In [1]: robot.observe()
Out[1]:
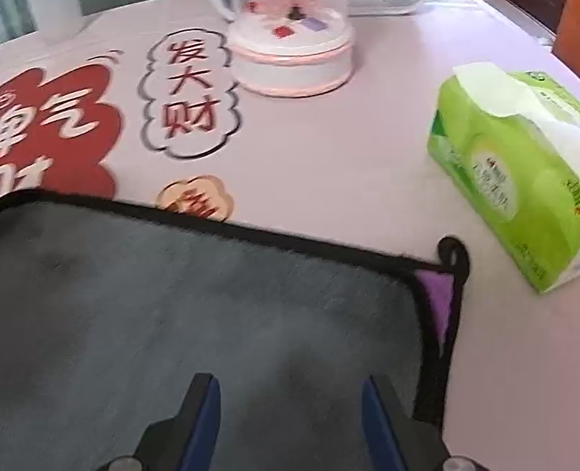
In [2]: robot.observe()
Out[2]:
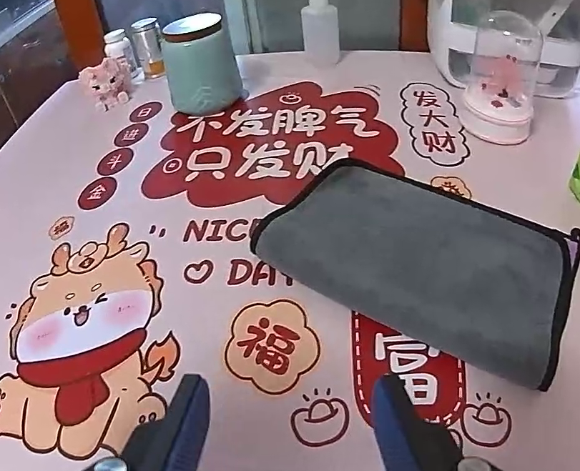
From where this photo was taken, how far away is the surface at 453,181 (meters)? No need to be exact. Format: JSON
{"value_m": 0.49}
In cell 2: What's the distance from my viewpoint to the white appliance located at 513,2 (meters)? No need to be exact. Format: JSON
{"value_m": 0.53}
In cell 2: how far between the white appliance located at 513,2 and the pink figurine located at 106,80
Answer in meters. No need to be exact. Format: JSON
{"value_m": 0.67}
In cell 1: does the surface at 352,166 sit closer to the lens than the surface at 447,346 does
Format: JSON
{"value": false}
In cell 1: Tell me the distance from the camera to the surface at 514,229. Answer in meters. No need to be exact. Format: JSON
{"value_m": 0.23}
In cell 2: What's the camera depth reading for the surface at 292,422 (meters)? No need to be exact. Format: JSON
{"value_m": 0.31}
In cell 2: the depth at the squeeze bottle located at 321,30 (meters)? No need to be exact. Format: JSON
{"value_m": 0.68}
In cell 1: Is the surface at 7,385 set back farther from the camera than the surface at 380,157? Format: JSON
{"value": false}
